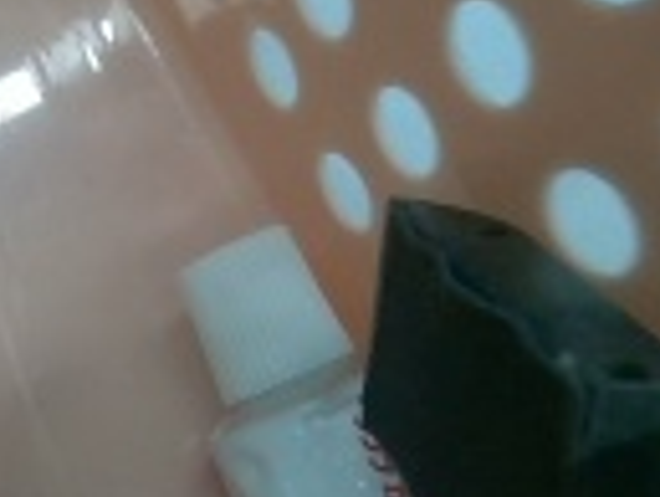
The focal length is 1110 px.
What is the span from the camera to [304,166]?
0.124m

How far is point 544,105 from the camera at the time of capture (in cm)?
8.9

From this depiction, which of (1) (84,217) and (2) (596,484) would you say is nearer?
(2) (596,484)

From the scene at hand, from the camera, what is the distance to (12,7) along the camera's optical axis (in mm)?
134

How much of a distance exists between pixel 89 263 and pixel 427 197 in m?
0.043

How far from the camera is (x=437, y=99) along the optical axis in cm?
9.9

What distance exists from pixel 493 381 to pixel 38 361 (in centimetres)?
6.7

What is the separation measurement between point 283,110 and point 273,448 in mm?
36

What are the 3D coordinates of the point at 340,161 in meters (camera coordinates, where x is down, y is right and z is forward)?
(-0.009, 0.000, 0.117)

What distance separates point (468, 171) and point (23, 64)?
60 mm

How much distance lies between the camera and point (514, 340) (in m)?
0.072

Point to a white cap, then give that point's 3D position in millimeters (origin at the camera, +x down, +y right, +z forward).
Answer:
(268, 315), at (8, -8, 132)

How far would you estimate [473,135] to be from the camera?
9.7cm

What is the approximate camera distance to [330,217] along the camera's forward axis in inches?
4.86

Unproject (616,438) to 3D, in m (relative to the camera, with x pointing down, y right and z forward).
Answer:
(0.011, 0.016, 0.067)

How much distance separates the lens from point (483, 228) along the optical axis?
91mm
